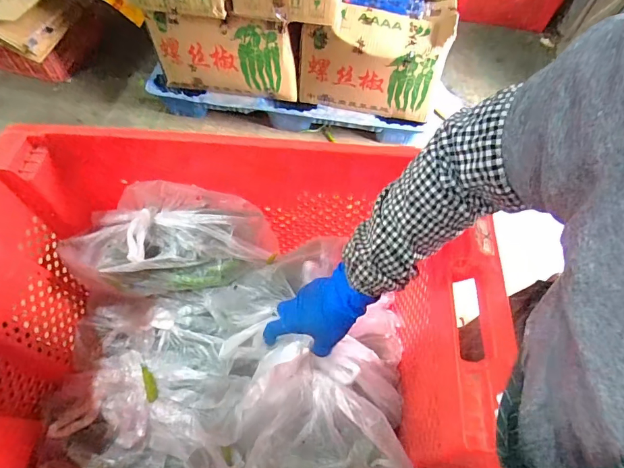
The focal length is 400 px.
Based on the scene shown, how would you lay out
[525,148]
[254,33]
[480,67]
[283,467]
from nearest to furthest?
[525,148]
[283,467]
[254,33]
[480,67]

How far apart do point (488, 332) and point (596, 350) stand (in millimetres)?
198

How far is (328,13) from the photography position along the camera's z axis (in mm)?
1266

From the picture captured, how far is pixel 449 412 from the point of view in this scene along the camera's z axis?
1.348 feet

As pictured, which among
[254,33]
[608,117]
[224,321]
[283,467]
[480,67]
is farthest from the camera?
[480,67]

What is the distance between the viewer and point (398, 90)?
1.49 metres

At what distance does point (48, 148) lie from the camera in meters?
0.54

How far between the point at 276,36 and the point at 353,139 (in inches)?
20.95

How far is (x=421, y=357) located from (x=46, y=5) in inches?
74.40

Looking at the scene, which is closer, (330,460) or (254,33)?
(330,460)

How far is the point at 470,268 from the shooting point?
1.411ft

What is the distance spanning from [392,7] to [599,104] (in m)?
1.46

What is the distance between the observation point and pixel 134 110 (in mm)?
1739

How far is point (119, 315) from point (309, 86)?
47.37 inches

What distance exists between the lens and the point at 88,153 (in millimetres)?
553

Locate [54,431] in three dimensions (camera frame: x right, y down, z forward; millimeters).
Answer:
(-340, 261, 548)

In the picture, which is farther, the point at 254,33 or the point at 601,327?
the point at 254,33

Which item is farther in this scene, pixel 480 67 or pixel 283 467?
pixel 480 67

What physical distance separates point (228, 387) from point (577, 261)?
0.47 meters

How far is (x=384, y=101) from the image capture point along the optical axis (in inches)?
61.16

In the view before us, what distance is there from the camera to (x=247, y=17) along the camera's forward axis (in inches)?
50.85

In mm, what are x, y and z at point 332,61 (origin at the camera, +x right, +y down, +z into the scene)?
(73, -613, 1405)

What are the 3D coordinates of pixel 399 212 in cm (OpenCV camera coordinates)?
(9.0, -2.2, 40.9)
